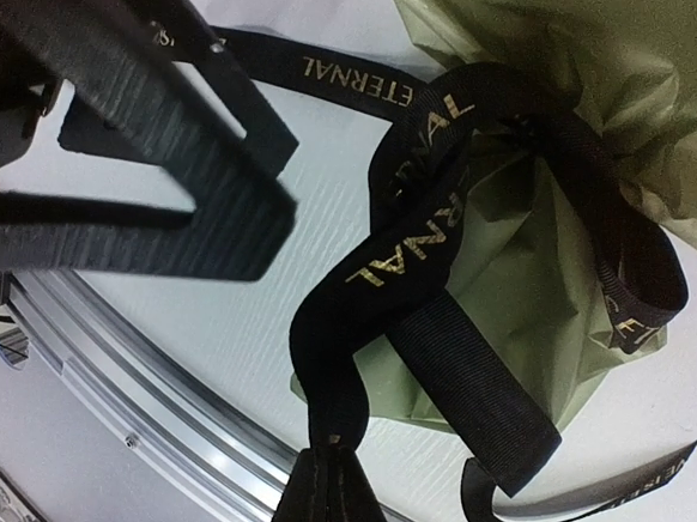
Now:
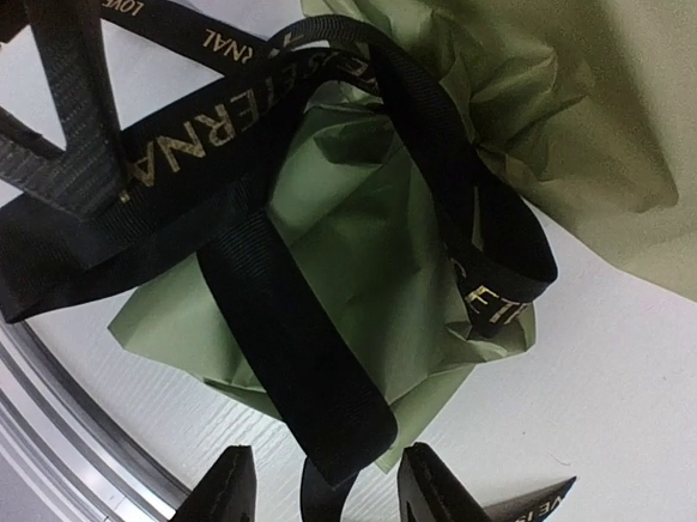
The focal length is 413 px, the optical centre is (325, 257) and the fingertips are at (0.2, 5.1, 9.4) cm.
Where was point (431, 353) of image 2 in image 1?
[580, 365]
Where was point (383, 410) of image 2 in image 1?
[552, 434]
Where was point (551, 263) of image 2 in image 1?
[685, 293]
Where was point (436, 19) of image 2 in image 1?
[551, 34]
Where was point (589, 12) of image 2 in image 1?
out of view
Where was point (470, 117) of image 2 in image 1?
[603, 144]
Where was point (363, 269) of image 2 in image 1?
[520, 306]
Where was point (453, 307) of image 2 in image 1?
[597, 321]
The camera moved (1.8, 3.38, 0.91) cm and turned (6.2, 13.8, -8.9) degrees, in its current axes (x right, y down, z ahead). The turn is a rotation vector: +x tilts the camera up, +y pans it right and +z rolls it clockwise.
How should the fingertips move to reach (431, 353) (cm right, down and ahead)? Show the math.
Same point in image 1: (580, 365)
Lens distortion: too large to triangulate
Depth ≈ 12.4 cm
Right of the camera ≈ 3.3 cm
Down from the camera ≈ 3.0 cm
From the fingertips = (right, down, depth) − fingertips = (3.3, 3.0, 12.4) − (0.2, 5.1, 9.4) = (3.1, -2.1, 3.0) cm
Between the fingers? no
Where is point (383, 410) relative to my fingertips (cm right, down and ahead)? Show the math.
Same point in image 1: (552, 434)
Lens distortion: too large to triangulate
Depth ≈ 10.5 cm
Right of the camera ≈ 1.6 cm
Down from the camera ≈ 4.1 cm
From the fingertips = (right, down, depth) − fingertips = (1.6, 4.1, 10.5) − (0.2, 5.1, 9.4) = (1.4, -1.0, 1.1) cm
Between the fingers? maybe
